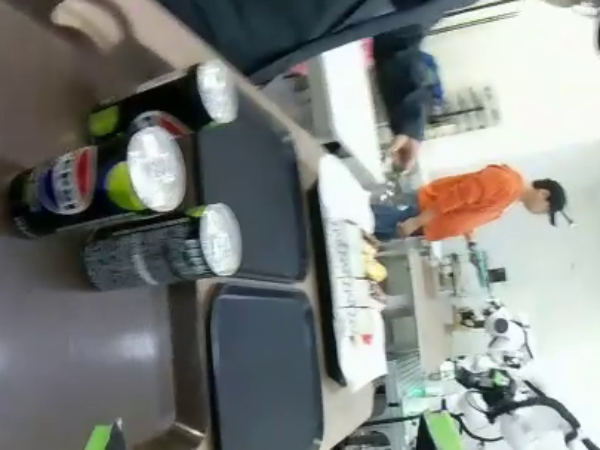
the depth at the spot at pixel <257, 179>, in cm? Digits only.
75.7
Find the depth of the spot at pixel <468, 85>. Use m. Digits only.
4.093
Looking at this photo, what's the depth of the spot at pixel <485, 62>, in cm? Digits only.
396.7
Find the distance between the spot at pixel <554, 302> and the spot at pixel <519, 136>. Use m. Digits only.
1.412
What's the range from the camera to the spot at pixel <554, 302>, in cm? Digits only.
418.7
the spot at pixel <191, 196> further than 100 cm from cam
no
